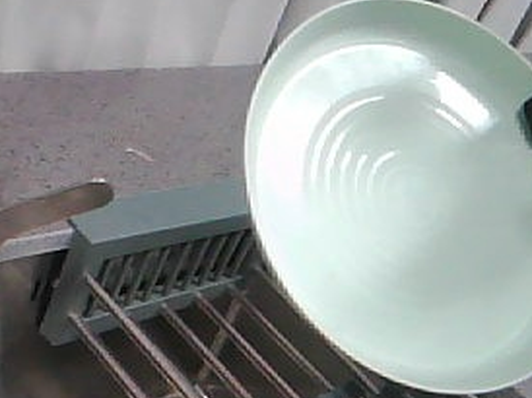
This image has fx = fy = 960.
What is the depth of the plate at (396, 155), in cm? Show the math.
Actual size ≈ 17.9 cm
Opposite edges: (316, 15), (524, 377)
Apparent size = √((524 − 316)² + (377 − 15)²) = 418 px
Distance from the camera = focal length × actual size / apparent size = 960 × 17.9 / 418 = 41.1 cm
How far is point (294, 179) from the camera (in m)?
0.41
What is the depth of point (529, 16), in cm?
120.6
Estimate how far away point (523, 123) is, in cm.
46.3
